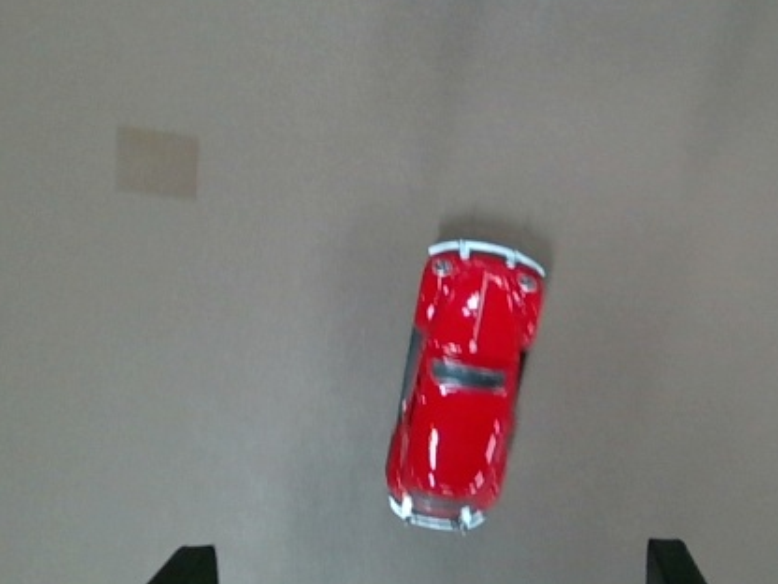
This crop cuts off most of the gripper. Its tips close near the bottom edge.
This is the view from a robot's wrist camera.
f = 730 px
<question>What move do the gripper fingers need, in their own frame, to reach the toy located at (466, 386)? I need it in millimeters.</question>
<answer>Move the gripper 4 millimeters to the right, 17 millimeters up and 97 millimeters forward.</answer>
